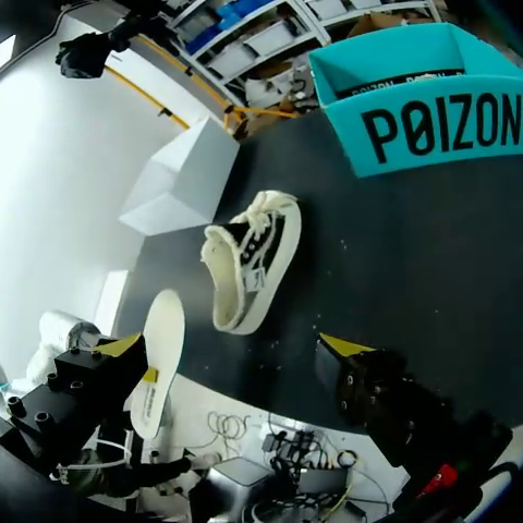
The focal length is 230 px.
[request] how wide is the shoe at (248, 251), more than 50mm?
1) No
2) Yes
[reply] 2)
[request] I want to know how far the shoe at (248, 251) is from the white box at (179, 187).
1) 541mm
2) 276mm
[reply] 2)
[request] How long is the shoe at (248, 251), as best you can tell?
1) 241mm
2) 161mm
[reply] 1)
[request] Distance of the white box at (179, 187) from the lens?
1) 348mm
2) 163mm
3) 238mm
4) 508mm
[reply] 4)
[request] What's the camera depth reading for the shoe at (248, 251)?
1) 331mm
2) 573mm
3) 191mm
[reply] 1)
[request] In this picture, how far from the camera is the teal box at (397, 120)?
1) 348mm
2) 208mm
[reply] 2)
